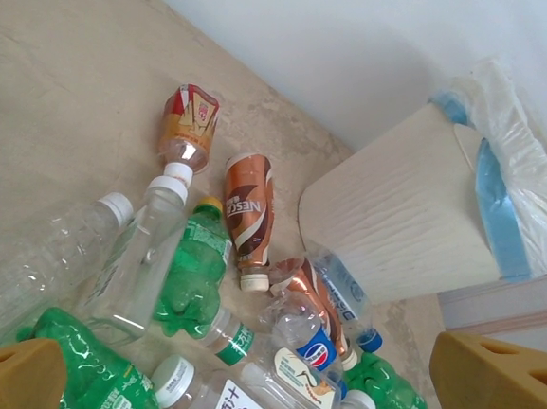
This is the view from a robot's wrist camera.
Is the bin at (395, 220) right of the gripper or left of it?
For the bin at (395, 220), it's right.

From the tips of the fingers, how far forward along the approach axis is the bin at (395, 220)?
It's 329 millimetres.

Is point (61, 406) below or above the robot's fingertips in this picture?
Point (61, 406) appears below the robot's fingertips in the picture.

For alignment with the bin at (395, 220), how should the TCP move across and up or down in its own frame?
Move the gripper 183 millimetres right and 126 millimetres down.

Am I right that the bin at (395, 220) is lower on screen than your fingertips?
No.

